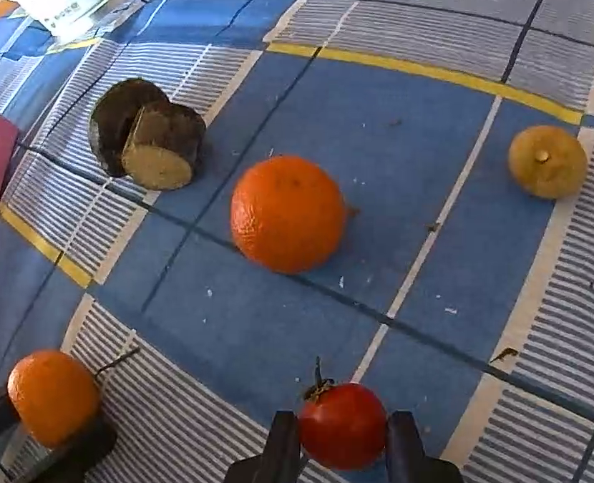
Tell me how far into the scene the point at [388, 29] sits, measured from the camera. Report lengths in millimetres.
202

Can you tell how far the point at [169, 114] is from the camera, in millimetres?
184

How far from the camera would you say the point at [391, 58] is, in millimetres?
192

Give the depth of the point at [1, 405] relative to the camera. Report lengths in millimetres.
156

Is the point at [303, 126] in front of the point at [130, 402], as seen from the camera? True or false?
False.

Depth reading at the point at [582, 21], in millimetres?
164

